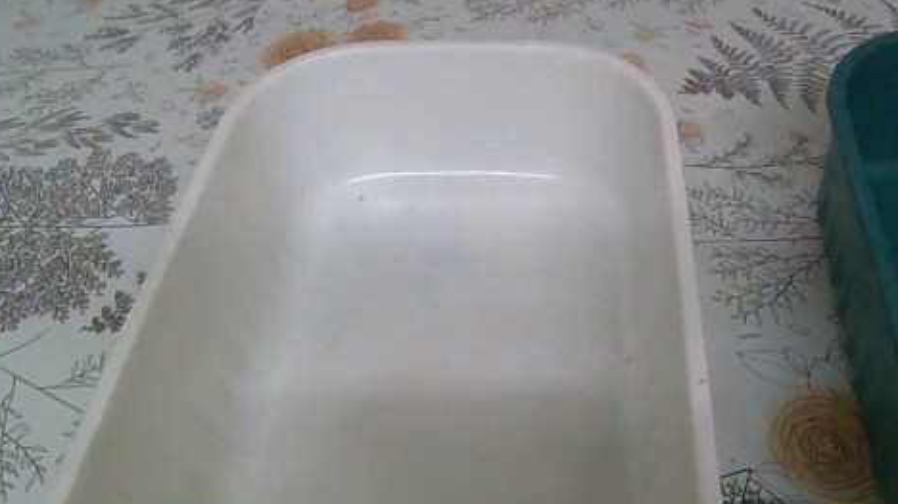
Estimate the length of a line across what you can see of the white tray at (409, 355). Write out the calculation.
True size ≈ 16.0 cm
Edge pixels: (100, 390), (707, 390)
Size in the image = 707 − 100 = 607 px
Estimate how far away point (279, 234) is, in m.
0.292
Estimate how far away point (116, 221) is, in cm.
33.2
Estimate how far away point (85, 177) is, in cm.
35.1
